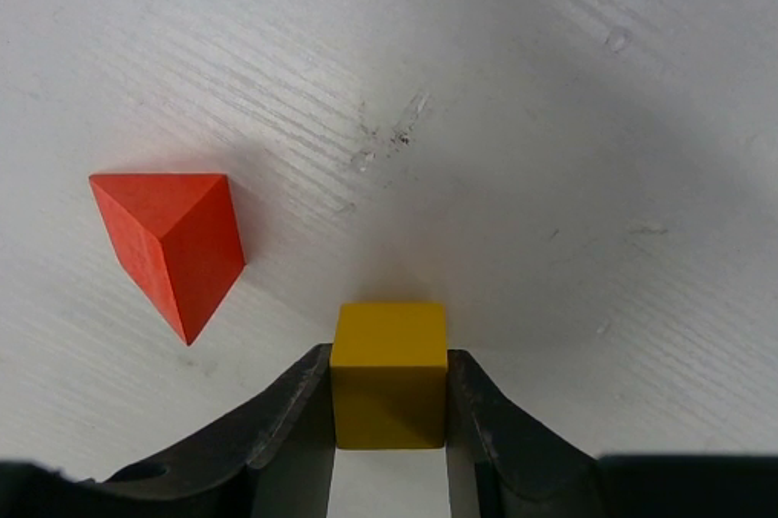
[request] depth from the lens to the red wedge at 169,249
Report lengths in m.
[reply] About 0.114 m
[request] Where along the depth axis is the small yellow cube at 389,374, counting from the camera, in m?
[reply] About 0.127 m
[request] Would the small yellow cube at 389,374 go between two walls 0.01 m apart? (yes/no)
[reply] No
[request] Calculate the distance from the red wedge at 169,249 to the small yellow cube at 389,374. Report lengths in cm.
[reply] About 5.1 cm
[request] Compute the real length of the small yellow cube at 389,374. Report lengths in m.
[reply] About 0.035 m
